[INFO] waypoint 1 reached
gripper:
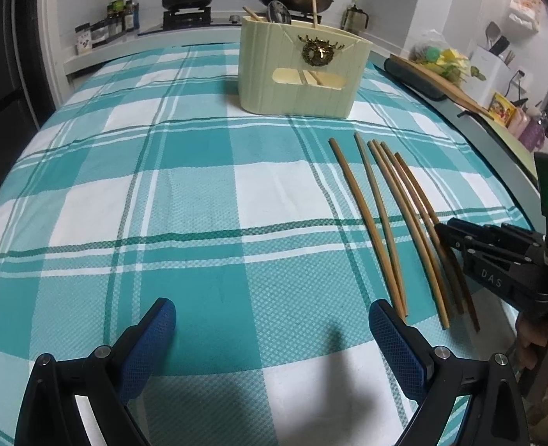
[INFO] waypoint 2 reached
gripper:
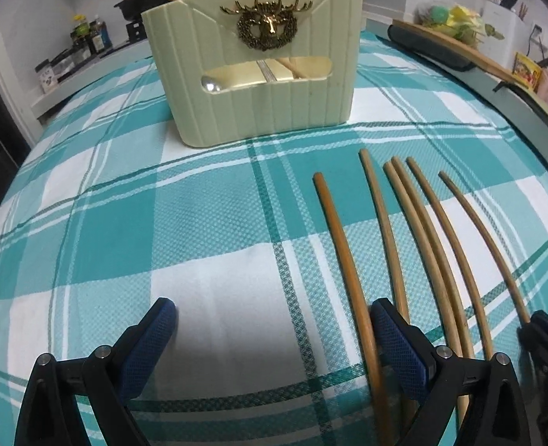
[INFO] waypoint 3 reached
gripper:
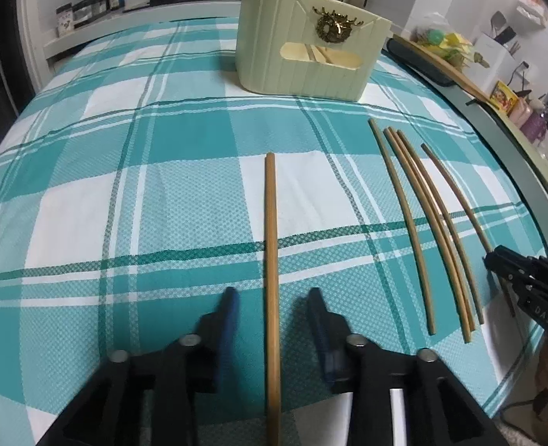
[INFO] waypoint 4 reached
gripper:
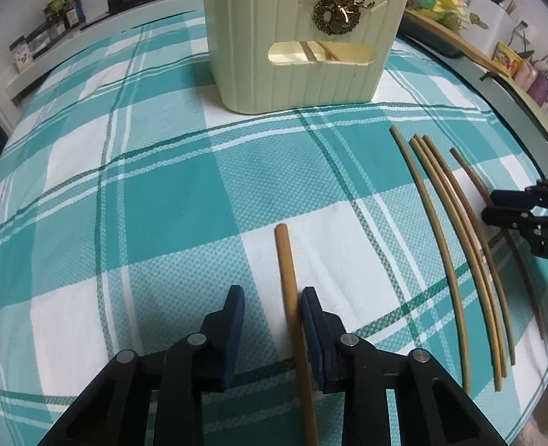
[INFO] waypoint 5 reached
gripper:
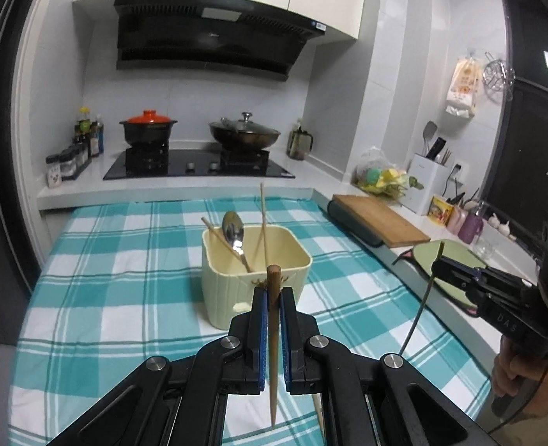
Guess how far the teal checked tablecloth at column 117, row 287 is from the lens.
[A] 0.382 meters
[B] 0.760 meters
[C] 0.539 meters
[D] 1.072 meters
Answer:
A
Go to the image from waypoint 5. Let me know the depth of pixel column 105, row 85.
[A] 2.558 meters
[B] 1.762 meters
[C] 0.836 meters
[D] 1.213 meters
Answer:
C
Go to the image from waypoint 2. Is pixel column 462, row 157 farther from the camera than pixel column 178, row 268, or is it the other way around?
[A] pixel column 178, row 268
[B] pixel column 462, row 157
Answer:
B
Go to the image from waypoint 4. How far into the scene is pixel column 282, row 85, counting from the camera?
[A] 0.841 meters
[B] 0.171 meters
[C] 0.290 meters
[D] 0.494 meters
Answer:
B
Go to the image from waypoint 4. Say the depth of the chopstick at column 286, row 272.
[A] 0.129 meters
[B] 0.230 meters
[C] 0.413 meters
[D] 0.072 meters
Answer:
A
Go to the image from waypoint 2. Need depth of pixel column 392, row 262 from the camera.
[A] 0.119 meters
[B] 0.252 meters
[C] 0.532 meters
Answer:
A
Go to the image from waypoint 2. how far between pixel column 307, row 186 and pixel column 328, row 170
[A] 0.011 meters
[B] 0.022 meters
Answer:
B
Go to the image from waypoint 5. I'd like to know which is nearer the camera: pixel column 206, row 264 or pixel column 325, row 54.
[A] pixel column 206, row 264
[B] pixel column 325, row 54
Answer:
A
